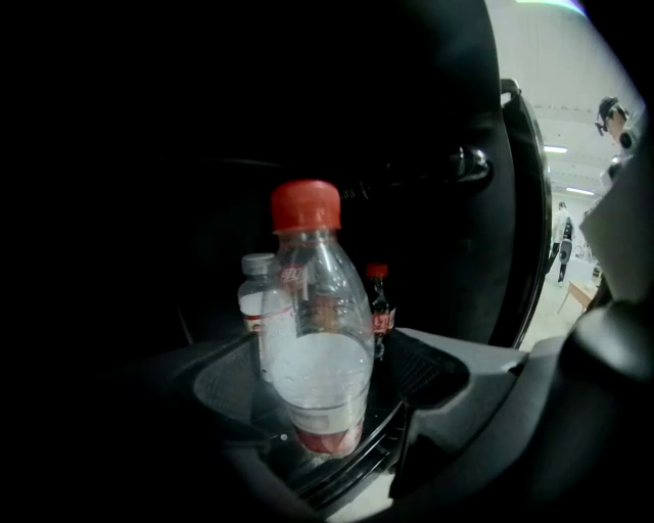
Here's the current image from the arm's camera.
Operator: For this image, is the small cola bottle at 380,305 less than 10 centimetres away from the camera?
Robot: No.
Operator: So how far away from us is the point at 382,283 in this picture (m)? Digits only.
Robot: 0.208
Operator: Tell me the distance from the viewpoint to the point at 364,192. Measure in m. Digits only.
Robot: 0.192
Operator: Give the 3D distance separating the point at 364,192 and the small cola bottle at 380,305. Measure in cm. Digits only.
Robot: 15.6
